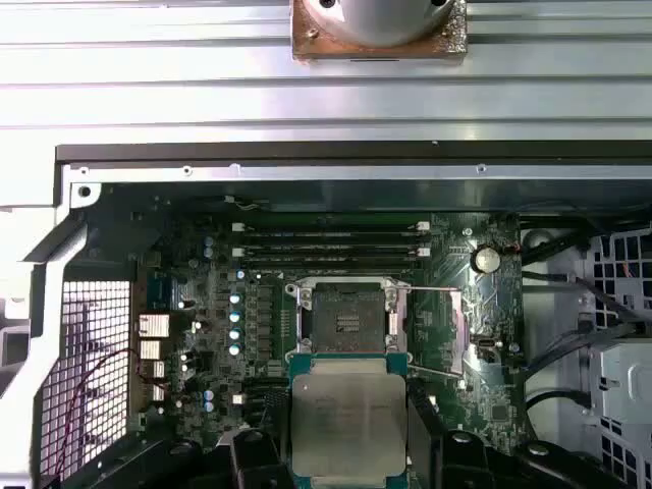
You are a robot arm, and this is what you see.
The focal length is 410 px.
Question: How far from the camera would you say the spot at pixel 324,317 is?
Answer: Around 32.9 cm.

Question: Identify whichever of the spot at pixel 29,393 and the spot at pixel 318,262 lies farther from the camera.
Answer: The spot at pixel 318,262.

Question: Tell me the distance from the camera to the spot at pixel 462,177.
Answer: Around 18.5 cm.

